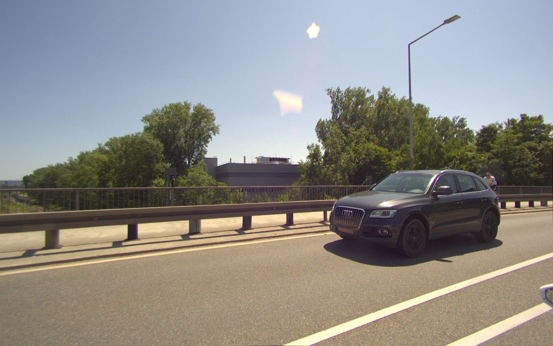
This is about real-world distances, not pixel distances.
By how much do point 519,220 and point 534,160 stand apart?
83.2 ft

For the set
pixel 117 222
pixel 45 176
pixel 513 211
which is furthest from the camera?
pixel 45 176

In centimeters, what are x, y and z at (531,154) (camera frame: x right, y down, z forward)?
(2647, -210, 2966)

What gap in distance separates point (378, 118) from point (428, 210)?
63.0m

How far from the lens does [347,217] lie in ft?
19.7

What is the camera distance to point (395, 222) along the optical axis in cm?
533

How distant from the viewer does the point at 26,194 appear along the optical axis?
276 inches

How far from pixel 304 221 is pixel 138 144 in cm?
7941

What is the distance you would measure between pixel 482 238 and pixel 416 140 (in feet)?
151

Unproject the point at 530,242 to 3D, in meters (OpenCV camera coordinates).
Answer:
(5.70, 1.46, 6.42)

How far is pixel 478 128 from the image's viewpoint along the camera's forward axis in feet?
111

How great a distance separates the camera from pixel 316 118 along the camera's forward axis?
78.0 metres

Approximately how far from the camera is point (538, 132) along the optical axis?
3289 cm

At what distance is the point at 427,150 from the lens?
44436 mm

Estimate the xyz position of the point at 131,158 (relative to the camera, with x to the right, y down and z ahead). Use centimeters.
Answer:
(-3947, -438, 7602)

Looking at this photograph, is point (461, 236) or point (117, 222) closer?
point (117, 222)

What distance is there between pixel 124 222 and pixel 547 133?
4377 cm

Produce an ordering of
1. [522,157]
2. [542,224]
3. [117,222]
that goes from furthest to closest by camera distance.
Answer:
[522,157], [542,224], [117,222]

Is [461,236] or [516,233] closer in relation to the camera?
[461,236]

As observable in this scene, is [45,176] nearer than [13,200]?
No

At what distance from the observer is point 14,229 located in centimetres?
476

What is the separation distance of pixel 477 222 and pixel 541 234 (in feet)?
7.59

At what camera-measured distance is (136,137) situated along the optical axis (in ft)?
254
